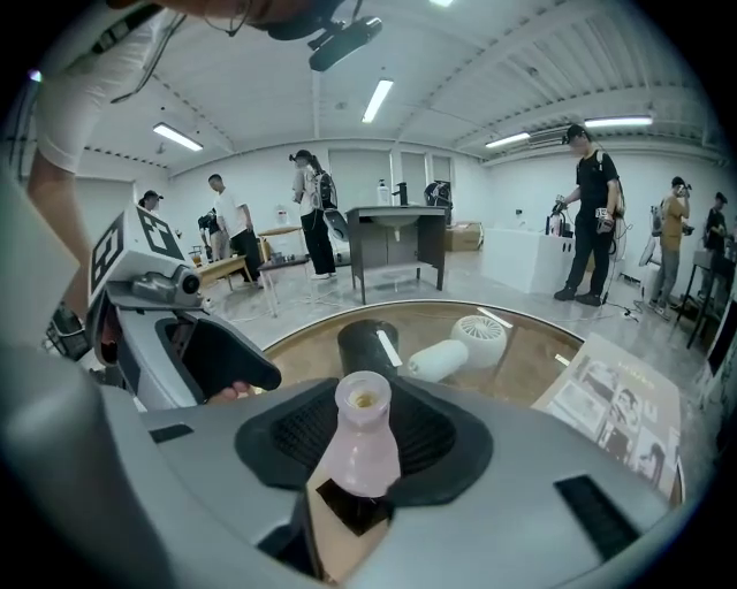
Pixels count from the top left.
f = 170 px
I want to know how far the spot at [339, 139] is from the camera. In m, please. I'd say 3.331 meters.
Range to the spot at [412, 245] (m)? Its depth is about 1.835 meters.
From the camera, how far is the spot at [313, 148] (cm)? That's 328.2 centimeters.
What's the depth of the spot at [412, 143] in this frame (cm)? 366.9 centimeters from the camera.
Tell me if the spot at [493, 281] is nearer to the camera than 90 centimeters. No
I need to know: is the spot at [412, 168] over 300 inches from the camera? No
